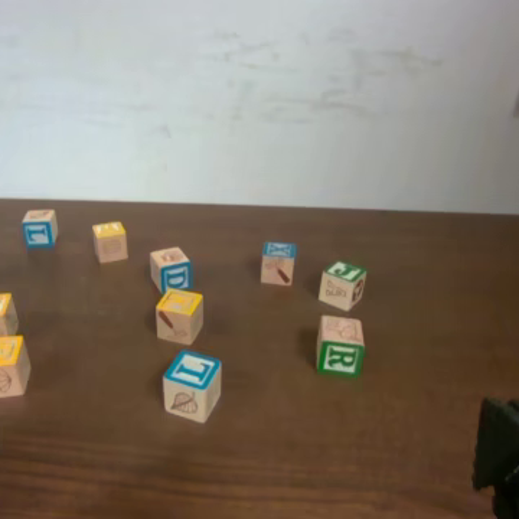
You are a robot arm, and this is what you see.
<question>Between saying the blue-faced cube at (38, 224) is on the photo's right and saying it is on the photo's left, which is accurate, the second or the first? Answer in JSON.</question>
<answer>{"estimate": "the second"}</answer>
<question>In a horizontally flipped copy of this image, which side of the green-faced cube at (343, 276) would the blue-faced cube at (38, 224) be on, right or left? Answer in JSON.</question>
<answer>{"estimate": "right"}</answer>
<question>To check whether a tray fits between them, you run a ruler from the wooden cube at (0, 366) toward the green-faced cube at (343, 276). Which way in the picture does it point, right or left? Answer in JSON.</question>
<answer>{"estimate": "right"}</answer>
<question>Rejecting the object shown lower in the frame, which of the blue-faced cube at (38, 224) or the wooden cube at (0, 366) would be chosen? Answer in JSON.</question>
<answer>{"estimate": "the blue-faced cube"}</answer>
<question>If the two objects were actually the same size, which would look bigger in the image, the wooden cube at (0, 366) or the blue-faced cube at (38, 224)? Answer in JSON.</question>
<answer>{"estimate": "the wooden cube"}</answer>
